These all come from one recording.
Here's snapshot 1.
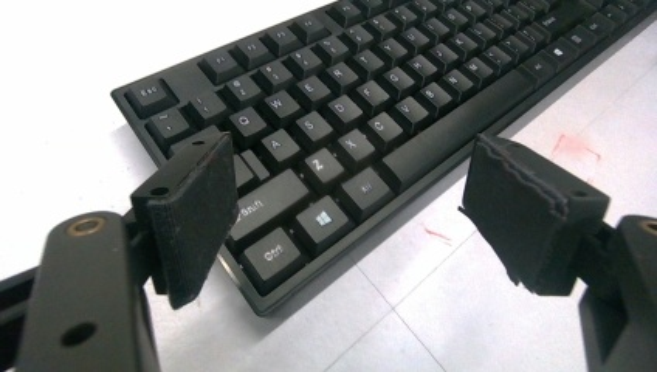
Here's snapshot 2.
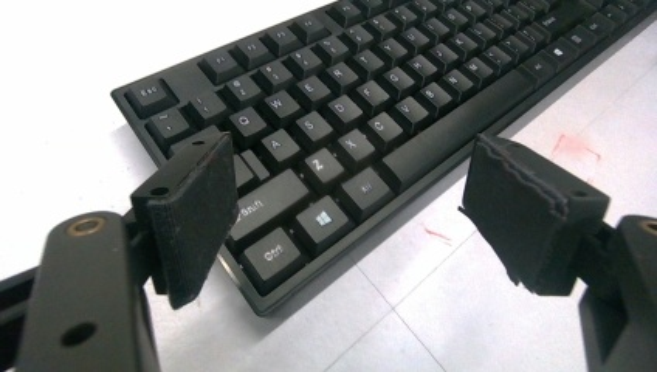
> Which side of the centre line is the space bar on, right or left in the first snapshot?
right
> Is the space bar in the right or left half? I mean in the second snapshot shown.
right
